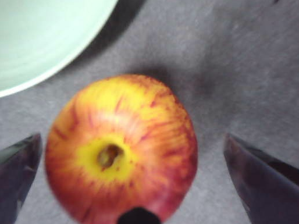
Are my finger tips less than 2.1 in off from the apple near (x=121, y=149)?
yes
